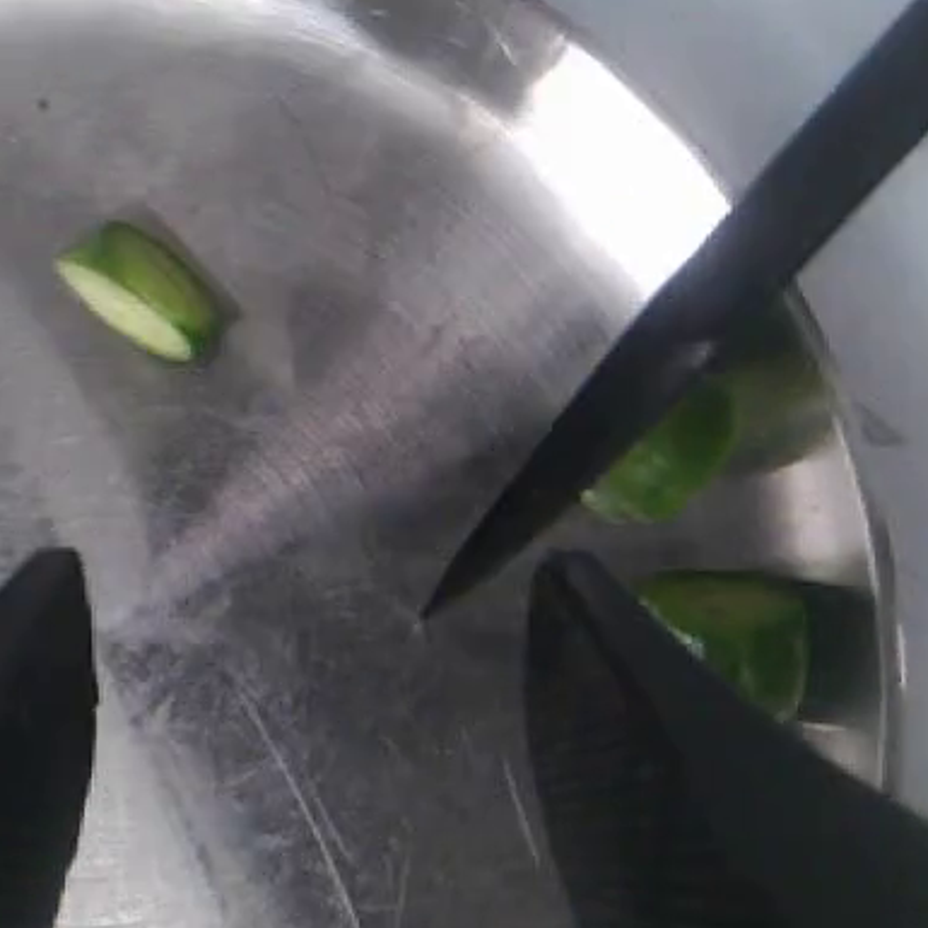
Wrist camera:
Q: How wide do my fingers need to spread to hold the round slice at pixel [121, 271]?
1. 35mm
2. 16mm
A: 2.
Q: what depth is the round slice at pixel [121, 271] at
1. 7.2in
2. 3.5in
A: 1.
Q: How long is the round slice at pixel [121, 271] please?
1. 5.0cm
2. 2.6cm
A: 2.
